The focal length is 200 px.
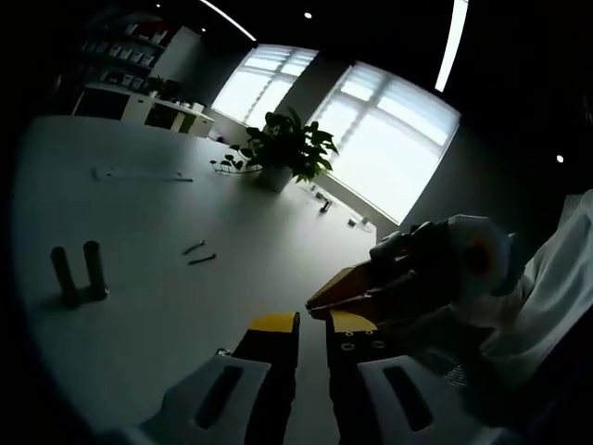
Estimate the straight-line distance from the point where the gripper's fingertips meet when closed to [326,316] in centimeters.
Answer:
1.0

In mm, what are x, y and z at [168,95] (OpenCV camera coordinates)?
(-2392, -2228, 2127)

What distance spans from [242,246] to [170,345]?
24.9 centimetres

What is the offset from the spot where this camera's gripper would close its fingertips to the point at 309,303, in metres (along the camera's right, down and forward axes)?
(-0.003, -0.004, 0.016)

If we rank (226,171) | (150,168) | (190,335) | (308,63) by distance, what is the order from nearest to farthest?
(190,335)
(150,168)
(226,171)
(308,63)

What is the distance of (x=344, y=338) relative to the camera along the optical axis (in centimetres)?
7.7

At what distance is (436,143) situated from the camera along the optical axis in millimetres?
1988

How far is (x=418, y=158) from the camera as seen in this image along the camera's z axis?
2114 millimetres

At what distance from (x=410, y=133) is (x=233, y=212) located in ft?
8.27

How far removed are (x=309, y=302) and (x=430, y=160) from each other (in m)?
2.63

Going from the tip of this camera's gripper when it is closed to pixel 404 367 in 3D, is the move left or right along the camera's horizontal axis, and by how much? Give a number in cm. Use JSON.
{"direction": "right", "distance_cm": 3.2}

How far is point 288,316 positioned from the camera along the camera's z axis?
104 millimetres

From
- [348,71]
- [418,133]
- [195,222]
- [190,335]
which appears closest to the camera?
[190,335]

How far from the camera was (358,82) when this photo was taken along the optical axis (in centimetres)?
222.9

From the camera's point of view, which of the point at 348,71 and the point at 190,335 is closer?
the point at 190,335

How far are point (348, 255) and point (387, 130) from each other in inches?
87.44

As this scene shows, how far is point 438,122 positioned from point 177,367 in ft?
9.87

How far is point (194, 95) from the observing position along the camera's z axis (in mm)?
3382

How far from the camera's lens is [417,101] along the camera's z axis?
1.99 metres

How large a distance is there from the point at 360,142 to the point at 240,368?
2.67 metres

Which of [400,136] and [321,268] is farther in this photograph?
[400,136]

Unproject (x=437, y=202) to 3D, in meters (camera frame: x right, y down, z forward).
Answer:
(1.591, -0.299, 2.036)

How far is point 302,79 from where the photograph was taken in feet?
7.99

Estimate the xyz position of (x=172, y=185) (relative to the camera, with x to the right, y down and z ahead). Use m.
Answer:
(-0.326, -0.098, 0.383)

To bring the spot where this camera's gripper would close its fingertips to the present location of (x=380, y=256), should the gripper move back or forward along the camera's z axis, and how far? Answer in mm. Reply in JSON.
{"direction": "forward", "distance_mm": 27}

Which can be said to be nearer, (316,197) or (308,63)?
(316,197)

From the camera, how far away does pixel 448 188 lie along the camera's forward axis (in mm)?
1962
